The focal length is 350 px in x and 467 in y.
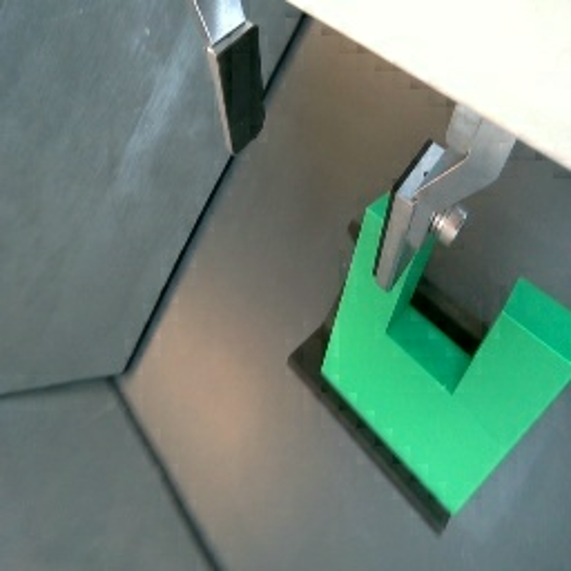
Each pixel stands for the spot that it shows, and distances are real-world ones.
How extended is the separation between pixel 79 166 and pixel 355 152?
245 mm

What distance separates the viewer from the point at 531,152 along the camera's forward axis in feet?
0.777

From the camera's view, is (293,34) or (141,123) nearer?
(141,123)

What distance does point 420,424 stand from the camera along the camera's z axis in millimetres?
198

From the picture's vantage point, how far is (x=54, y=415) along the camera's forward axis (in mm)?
331

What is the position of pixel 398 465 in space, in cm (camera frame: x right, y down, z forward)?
(7.4, 8.4, 21.4)

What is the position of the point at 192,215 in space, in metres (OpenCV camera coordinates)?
(-0.084, -0.051, 0.340)

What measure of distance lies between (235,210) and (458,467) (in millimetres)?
234

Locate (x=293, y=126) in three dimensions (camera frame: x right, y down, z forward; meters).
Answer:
(0.013, -0.109, 0.318)

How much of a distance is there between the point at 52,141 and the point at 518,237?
0.372m

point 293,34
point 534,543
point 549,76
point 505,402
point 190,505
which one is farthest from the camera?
point 293,34

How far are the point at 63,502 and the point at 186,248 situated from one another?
19.6cm

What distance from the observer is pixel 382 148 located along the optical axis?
0.920ft

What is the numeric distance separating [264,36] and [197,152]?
0.102m

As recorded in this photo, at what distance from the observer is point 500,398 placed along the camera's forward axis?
0.161 meters

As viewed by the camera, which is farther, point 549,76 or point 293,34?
point 293,34

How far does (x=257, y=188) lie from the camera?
0.322m

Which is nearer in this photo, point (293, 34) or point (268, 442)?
point (268, 442)

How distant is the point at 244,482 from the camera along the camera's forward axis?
0.276 meters

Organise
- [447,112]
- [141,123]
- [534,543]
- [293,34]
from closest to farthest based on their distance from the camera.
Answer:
[534,543], [447,112], [141,123], [293,34]

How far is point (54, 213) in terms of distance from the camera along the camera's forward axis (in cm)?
31.4

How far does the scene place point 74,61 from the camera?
293 mm

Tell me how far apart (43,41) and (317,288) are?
27.2 cm
